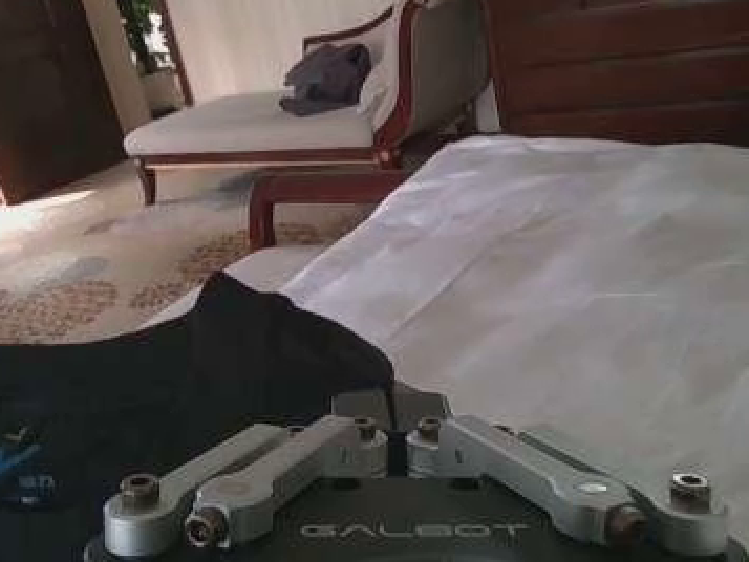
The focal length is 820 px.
I'm about to grab the black fabric at (x=328, y=76). How wide is it (feet)? Tell me briefly.
Answer:
I'd put it at 1.3 feet.
